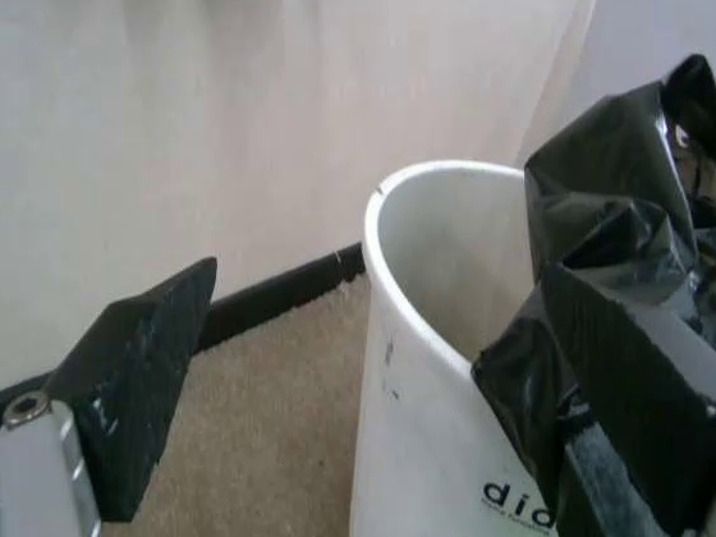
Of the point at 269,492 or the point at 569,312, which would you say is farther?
the point at 269,492

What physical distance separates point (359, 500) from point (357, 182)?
0.396 metres

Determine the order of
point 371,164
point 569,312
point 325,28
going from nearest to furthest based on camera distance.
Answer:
point 569,312
point 325,28
point 371,164

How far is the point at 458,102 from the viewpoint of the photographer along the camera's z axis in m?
0.765

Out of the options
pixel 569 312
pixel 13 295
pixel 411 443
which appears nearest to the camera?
pixel 569 312

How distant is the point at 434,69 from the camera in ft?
2.247

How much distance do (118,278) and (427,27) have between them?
504 millimetres

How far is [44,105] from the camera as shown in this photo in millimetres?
350

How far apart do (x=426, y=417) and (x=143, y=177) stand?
13.99 inches

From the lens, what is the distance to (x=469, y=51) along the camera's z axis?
28.68 inches

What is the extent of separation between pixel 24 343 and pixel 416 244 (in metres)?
0.404

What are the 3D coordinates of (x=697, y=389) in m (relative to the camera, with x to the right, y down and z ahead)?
(0.064, 0.017, 0.079)

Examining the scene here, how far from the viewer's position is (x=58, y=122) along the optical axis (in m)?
0.361

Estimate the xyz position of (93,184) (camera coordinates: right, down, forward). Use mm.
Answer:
(-262, -62, 401)

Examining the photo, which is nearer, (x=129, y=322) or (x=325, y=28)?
(x=129, y=322)

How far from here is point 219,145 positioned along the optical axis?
0.477 m

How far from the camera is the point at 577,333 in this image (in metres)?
0.108

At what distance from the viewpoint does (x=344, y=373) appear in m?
0.583

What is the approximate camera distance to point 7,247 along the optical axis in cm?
36.9

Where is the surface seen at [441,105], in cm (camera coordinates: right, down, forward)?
(14.8, -21.5, 73.4)

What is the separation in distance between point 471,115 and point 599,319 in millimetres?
763

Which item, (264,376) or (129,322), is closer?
(129,322)

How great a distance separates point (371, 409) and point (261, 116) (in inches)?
12.77
